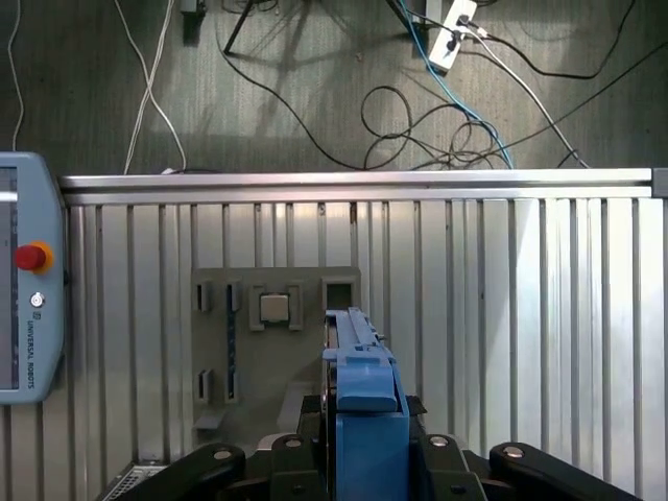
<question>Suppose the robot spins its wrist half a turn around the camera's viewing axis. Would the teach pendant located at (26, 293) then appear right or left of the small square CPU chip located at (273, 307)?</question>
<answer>right</answer>
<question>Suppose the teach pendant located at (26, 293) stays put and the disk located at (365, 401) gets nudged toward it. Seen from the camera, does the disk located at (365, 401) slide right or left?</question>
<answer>left</answer>
